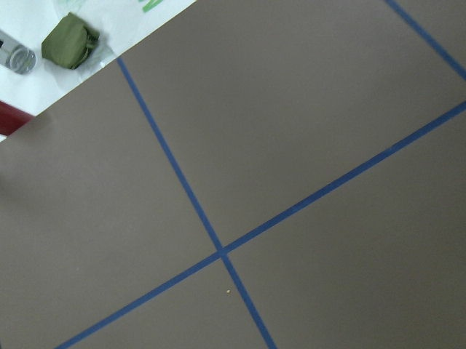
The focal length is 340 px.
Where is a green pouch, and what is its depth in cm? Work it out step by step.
Position in the image: (70, 41)
Endpoints: (54, 63), (86, 23)
Size in the image = √((86 − 54)² + (63 − 23)²) = 51 px
Real size ≈ 11.2 cm
Distance = focal length × real size ÷ size in the image = 340 × 11.2 ÷ 51 = 74.7 cm
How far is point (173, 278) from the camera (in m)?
0.48
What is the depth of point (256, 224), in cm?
46.5
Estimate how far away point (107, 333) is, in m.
0.49
